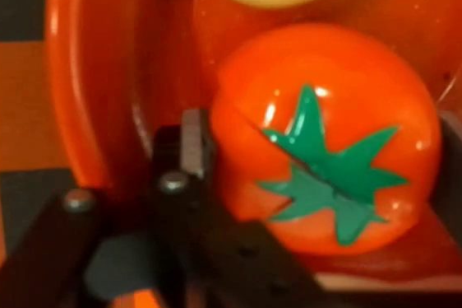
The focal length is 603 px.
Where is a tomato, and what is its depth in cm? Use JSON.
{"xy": [331, 68], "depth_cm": 14.3}
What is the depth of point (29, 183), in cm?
20.0
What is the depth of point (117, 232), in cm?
11.4
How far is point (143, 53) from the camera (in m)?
0.171
